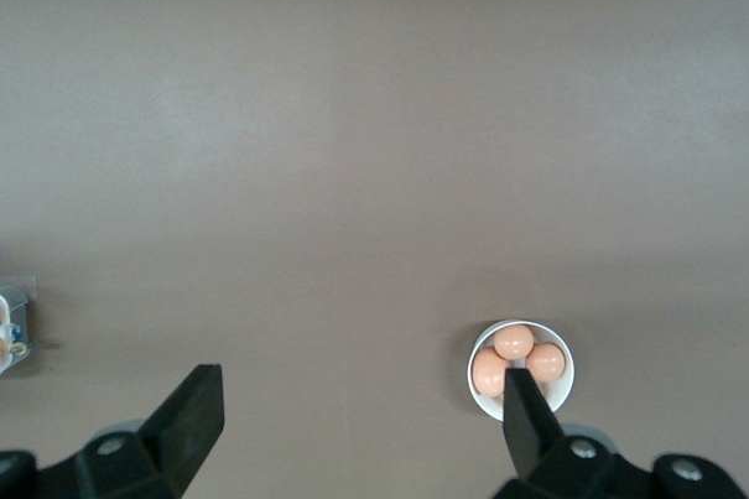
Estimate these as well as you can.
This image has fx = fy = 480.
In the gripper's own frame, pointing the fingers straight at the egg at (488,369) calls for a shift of 11.3 centimeters to the right and 16.6 centimeters down.
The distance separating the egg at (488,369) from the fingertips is 40.2 centimeters.
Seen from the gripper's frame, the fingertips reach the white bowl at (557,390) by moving 19.3 centimeters to the right, 19.3 centimeters down and 35.1 centimeters forward.
